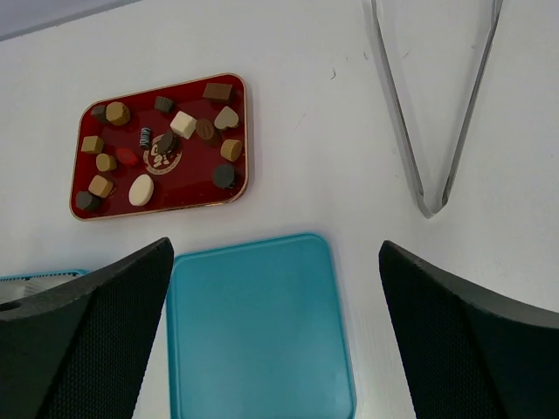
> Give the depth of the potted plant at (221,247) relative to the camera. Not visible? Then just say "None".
None
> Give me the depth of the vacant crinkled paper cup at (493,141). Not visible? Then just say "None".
None
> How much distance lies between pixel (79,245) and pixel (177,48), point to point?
295 millimetres.
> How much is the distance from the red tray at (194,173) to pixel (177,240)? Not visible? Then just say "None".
82 millimetres.
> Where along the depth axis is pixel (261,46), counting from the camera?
437 millimetres.
